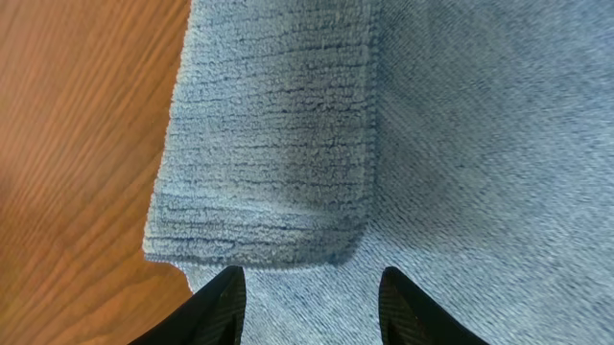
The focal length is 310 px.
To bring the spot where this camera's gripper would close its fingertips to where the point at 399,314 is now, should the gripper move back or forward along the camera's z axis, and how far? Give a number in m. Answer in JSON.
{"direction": "back", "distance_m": 0.020}

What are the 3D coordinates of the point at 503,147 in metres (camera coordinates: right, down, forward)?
(0.065, -0.009, 0.104)

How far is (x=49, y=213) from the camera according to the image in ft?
0.74

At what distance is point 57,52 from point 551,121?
0.26 m

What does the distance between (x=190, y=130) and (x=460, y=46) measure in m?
0.11

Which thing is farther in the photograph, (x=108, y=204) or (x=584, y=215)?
(x=108, y=204)

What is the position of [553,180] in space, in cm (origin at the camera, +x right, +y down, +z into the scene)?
(7.9, 0.3, 10.0)

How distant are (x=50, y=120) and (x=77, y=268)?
10.7 centimetres

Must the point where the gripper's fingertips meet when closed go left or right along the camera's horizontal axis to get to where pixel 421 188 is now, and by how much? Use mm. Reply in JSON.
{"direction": "right", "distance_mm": 43}

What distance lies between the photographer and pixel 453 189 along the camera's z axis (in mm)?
112

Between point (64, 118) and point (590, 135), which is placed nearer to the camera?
point (590, 135)

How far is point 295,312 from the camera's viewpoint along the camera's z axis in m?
0.15

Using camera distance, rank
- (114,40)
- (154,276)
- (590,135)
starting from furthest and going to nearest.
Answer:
1. (154,276)
2. (114,40)
3. (590,135)

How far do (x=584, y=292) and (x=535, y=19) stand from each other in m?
0.09

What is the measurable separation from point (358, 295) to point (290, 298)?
0.04m

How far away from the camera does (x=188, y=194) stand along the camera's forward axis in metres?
0.14

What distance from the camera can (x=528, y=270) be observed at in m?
0.11

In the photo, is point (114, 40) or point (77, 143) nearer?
point (114, 40)

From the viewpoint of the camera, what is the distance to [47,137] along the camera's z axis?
211 millimetres

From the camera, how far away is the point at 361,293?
13.4 cm

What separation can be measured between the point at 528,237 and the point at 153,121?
17.9 cm

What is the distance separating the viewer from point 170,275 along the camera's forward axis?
18.5cm

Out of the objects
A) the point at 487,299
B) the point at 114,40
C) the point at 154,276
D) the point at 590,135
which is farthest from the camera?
the point at 154,276

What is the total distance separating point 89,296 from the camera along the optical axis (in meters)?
0.23

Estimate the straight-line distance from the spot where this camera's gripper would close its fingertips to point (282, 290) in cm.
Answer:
6.2

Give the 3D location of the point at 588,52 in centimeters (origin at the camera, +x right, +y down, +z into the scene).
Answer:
(8.3, -3.6, 9.1)

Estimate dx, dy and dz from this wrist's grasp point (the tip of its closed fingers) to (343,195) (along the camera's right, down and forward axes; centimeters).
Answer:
(1.4, -2.5, 2.3)
